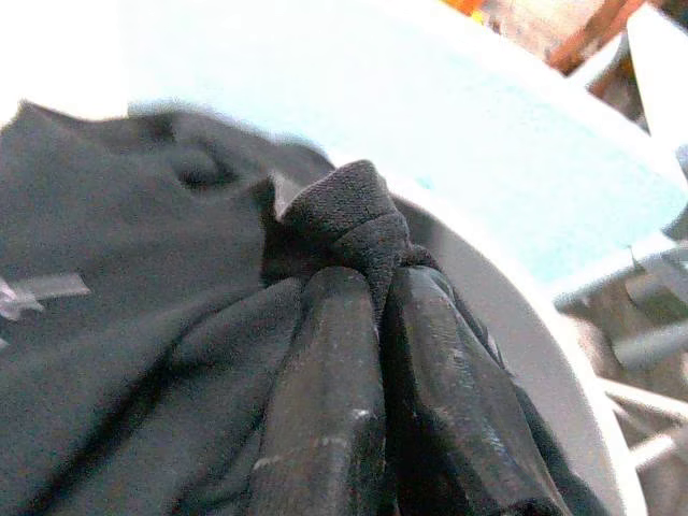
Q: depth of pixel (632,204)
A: I'd estimate 11.7 inches.
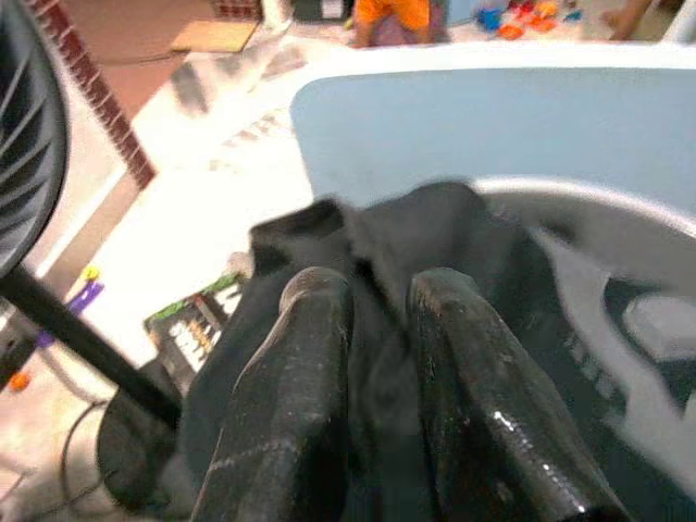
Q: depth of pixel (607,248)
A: I'd estimate 13.1 inches.
